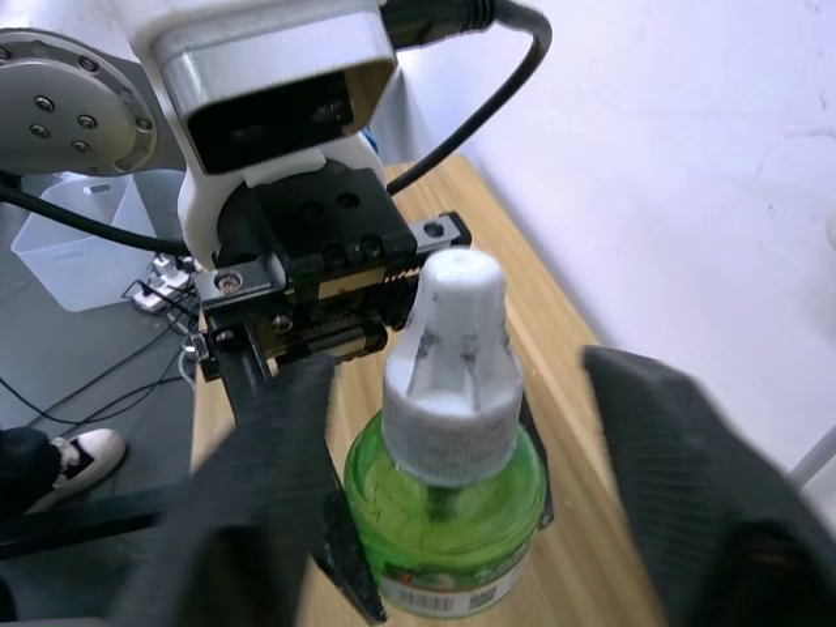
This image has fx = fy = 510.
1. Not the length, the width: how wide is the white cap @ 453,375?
roughly 2.4 cm
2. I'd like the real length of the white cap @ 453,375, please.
roughly 4.3 cm
